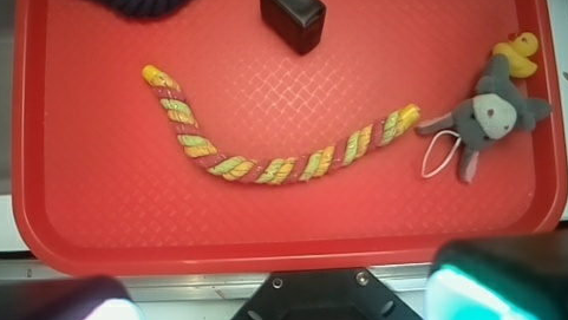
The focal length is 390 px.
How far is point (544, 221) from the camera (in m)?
0.280
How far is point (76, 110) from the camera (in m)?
0.296
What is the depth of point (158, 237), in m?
0.288
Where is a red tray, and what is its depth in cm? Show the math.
Location: (111, 200)
Edges: (16, 83), (554, 62)
Apparent span = sqrt((554 - 16)^2 + (83 - 62)^2) = 538 px
Actual span ≈ 41.1 cm
Distance from the camera = focal length * actual span / apparent span = 390 * 41.1 / 538 = 29.8 cm
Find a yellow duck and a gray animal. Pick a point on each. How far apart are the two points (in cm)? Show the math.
Yellow duck: at (526, 44), depth ≈ 28.7 cm
Gray animal: at (487, 117), depth ≈ 25.9 cm
Difference in the image plane ≈ 7.6 cm
Depth difference = 28.7 - 25.9 = 2.8 cm
Total distance = sqrt(difference in the image plane^2 + depth difference^2) = sqrt(7.6^2 + 2.8^2) = 8.1 cm
